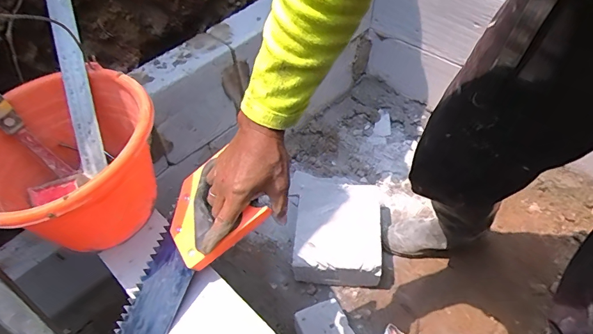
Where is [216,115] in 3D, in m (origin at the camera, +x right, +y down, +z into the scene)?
(-0.192, -0.123, 0.937)

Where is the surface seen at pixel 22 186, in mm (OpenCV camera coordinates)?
(-382, 27, 527)

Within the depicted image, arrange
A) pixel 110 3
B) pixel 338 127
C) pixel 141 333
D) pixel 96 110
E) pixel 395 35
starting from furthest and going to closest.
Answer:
pixel 338 127 → pixel 395 35 → pixel 110 3 → pixel 96 110 → pixel 141 333

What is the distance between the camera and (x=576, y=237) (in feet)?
3.289

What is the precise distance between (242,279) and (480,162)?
0.640 metres

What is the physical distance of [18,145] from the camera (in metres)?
0.519

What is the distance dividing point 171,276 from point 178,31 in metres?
0.677

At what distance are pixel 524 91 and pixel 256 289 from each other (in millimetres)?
725

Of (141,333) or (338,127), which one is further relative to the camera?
(338,127)

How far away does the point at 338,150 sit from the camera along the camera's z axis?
4.153 ft

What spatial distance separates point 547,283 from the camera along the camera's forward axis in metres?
0.929

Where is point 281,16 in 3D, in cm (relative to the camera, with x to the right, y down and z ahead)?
(-1.6, -15.3, 40.4)

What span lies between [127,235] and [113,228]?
3.8cm

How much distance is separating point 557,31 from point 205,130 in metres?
0.703

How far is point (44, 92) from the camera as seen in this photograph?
53.7 centimetres

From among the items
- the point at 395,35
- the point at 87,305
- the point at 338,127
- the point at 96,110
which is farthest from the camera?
the point at 338,127

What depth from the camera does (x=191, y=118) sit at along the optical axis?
2.893 ft

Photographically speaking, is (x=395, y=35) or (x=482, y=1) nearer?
(x=482, y=1)

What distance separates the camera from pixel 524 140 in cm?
52.0

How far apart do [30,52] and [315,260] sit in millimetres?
745

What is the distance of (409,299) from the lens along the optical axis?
94.1 cm

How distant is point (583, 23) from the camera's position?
1.377 ft

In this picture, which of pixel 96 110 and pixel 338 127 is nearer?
pixel 96 110
